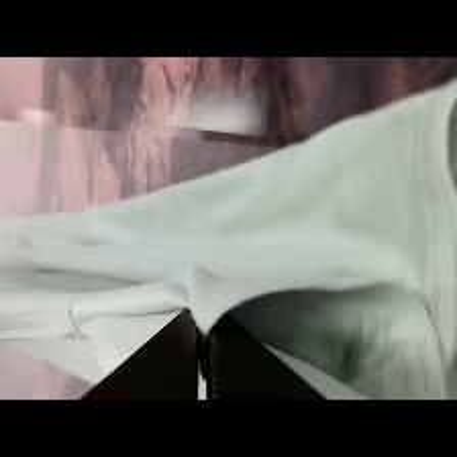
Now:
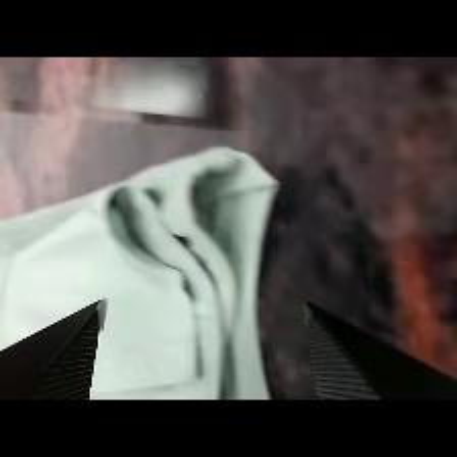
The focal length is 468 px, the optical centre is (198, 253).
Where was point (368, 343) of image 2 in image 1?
on the gripper
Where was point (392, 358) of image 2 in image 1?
on the gripper
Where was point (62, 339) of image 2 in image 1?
on the gripper
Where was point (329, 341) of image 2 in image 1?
on the gripper
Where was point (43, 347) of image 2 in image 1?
on the gripper
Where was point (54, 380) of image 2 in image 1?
on the gripper
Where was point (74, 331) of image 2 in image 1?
on the gripper
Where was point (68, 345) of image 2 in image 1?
on the gripper
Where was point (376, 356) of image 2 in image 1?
on the gripper
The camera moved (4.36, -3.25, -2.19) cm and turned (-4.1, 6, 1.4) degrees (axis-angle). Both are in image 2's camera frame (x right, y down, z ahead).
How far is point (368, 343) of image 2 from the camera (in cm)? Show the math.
Match in image 1: it moves with the camera, so can't triangulate
Depth ≈ 15.5 cm
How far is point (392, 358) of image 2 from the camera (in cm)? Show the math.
Match in image 1: it moves with the camera, so can't triangulate
Depth ≈ 14.5 cm
